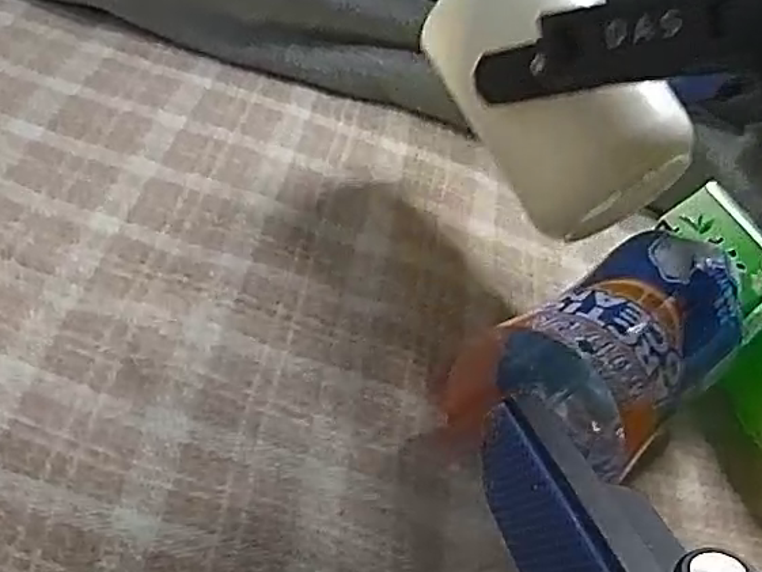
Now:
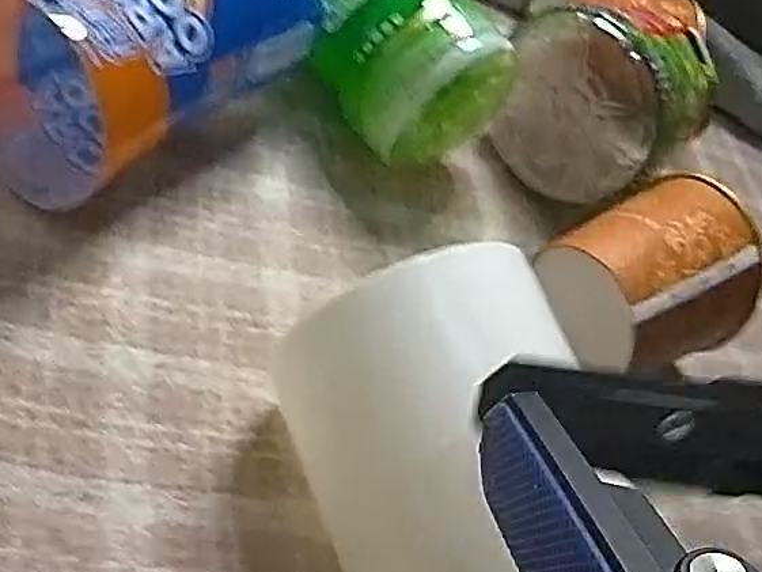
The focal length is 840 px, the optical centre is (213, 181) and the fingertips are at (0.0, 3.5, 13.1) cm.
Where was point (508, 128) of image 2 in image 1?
out of view
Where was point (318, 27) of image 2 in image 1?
[738, 346]
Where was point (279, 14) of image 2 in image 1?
[723, 342]
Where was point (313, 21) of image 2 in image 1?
[737, 341]
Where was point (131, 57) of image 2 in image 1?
[640, 393]
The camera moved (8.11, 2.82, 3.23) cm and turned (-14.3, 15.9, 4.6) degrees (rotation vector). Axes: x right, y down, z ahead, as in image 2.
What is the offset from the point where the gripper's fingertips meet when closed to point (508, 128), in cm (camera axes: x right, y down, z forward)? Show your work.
Same point in image 1: out of view, so can't triangulate
Estimated depth ≈ 33.4 cm
Right of the camera ≈ 12.3 cm
Down from the camera ≈ -2.2 cm
Offset = (right, down, depth) − fingertips = (12.3, -2.2, 33.4) − (0.0, 3.5, 13.1) = (12.3, -5.7, 20.3) cm
Would closing now pinch that exact spot? no
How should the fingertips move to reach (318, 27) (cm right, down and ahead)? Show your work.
Same point in image 1: (738, 346)
Lens distortion: too large to triangulate
Estimated depth ≈ 27.8 cm
Right of the camera = (x − centre x) × depth / focal length = (318 − 213) × 27.8 / 840 = 3.5 cm
Down from the camera = (y − centre y) × depth / focal length = (27 − 181) × 27.8 / 840 = -5.1 cm
Offset = (right, down, depth) − fingertips = (3.5, -5.1, 27.8) − (0.0, 3.5, 13.1) = (3.5, -8.6, 14.7) cm
Would closing now pinch that exact spot? no
